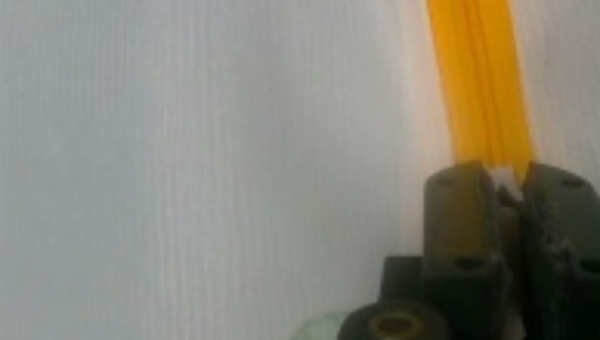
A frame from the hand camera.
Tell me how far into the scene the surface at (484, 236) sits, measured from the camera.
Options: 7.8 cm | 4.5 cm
7.8 cm
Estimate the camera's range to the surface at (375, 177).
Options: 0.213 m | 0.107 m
0.107 m
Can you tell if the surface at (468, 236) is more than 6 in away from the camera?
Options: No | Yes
No
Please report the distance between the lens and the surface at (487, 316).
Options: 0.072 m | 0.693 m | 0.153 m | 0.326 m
0.072 m
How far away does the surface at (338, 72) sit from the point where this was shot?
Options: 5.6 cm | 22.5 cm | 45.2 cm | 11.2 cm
11.2 cm
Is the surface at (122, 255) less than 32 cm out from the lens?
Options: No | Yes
Yes
